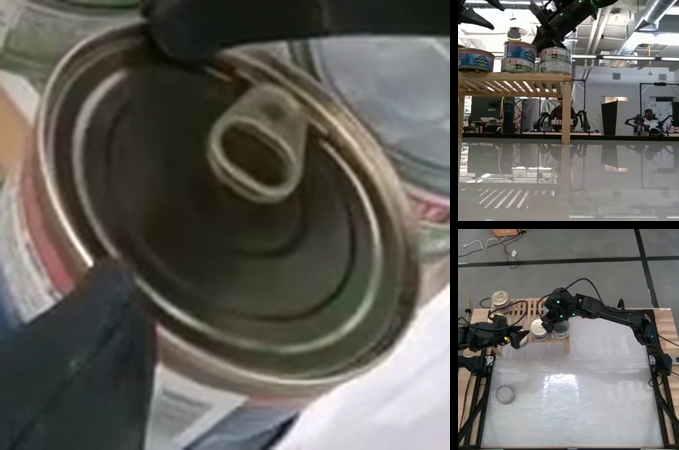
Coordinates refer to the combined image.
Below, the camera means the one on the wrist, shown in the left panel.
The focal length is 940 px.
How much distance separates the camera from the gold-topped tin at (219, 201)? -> 186 mm.
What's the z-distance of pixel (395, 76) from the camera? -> 257 mm.
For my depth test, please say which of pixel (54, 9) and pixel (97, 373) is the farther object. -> Pixel (54, 9).
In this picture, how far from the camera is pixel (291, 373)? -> 171 mm.
